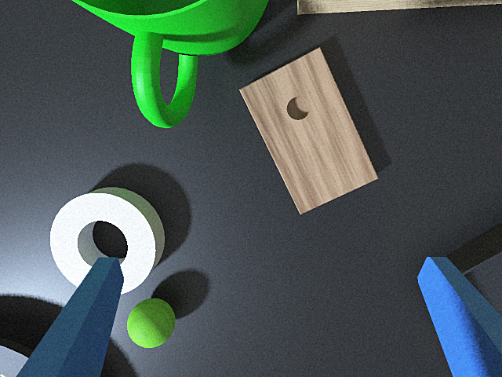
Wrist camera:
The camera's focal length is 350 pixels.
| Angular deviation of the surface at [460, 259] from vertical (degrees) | 0° |
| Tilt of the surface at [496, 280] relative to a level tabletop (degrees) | 0° |
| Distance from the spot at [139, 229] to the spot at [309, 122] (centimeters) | 12.0 centimeters |
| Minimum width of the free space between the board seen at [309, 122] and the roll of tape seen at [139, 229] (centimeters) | 8.4 centimeters |
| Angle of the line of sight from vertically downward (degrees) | 11° |
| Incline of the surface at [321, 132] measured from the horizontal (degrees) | 0° |
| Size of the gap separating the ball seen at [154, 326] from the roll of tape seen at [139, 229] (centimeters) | 1.1 centimeters |
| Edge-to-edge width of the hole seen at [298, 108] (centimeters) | 1.3 centimeters |
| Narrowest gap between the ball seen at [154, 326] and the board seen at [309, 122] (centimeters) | 10.4 centimeters |
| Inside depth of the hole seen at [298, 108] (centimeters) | 0.5 centimeters |
